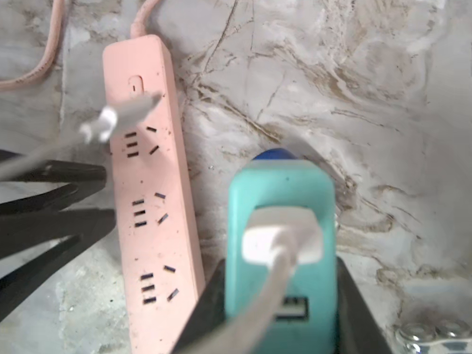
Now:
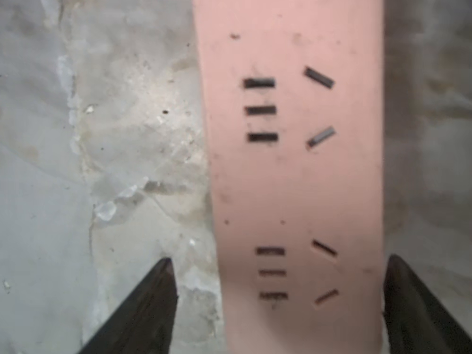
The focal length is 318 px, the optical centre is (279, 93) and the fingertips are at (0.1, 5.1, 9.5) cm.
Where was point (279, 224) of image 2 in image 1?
[159, 341]
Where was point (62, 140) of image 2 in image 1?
[54, 332]
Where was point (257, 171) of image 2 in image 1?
[148, 317]
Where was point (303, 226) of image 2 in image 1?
[169, 339]
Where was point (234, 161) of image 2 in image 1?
[138, 314]
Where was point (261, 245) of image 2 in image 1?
out of view
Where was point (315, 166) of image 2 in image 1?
[172, 307]
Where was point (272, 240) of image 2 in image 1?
[157, 351]
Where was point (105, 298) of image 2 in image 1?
out of view
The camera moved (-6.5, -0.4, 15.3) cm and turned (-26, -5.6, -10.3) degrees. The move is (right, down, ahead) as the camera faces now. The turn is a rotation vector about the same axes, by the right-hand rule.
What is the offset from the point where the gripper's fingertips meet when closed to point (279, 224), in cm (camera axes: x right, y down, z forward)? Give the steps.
In image 1: (159, 341)
Lens distortion: small
Corrected for the turn = (159, 341) rotated by (26, 5.6, 10.3) degrees = (190, 141)
Disparity in x = 190 - 279 = -89 px
Pixels from centre = 190 - 279 = -89 px
Depth = (focal length * move right - pixels from centre * move ahead) / disparity = (318 * (-6.5) - (-89) * 15.3) / (-89) = (-2067 - (-1361.7)) / (-89) = -705.3 / (-89) = 7.9 cm
Right of the camera: about 0.0 cm
Down from the camera: about 3.1 cm
Offset = (right, down, depth) - fingertips = (0.0, 3.1, 7.9) - (0.1, 5.1, 9.5) = (-0.1, -2.0, -1.6) cm
Would closing now pinch that exact spot? no
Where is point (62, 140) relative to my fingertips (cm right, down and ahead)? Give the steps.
In image 1: (54, 332)
Lens distortion: small
Corrected for the turn = (54, 332) rotated by (26, 5.6, 10.3) degrees = (110, 118)
Disparity in x = 110 - 62 = 48 px
Pixels from centre = 110 - 279 = -169 px
Depth = (focal length * move right - pixels from centre * move ahead) / disparity = (318 * (-6.5) - (-169) * 15.3) / 48 = (-2067 - (-2585.7)) / 48 = 518.7 / 48 = 10.8 cm
Right of the camera = (x - centre x) * depth / focal length = (62 - 279) * 10.8 / 318 = -7.4 cm
Down from the camera = (y - centre y) * depth / focal length = (140 - 93) * 10.8 / 318 = 1.6 cm
Offset = (right, down, depth) - fingertips = (-7.4, 1.6, 10.8) - (0.1, 5.1, 9.5) = (-7.5, -3.5, 1.3) cm
Would closing now pinch that exact spot? no
